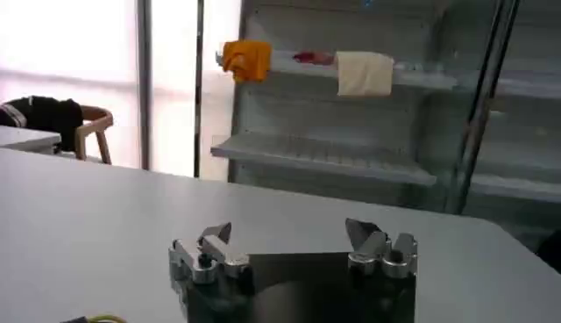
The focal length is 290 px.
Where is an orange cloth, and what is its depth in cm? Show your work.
Pixel: (246, 59)
Edges: (223, 61), (270, 61)
Apparent size = 270 - 223 = 47 px
Actual size: about 18.5 cm
Depth = focal length * actual size / apparent size = 290 * 18.5 / 47 = 114.1 cm
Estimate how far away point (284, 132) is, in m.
1.518
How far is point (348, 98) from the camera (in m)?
1.425
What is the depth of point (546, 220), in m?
1.367
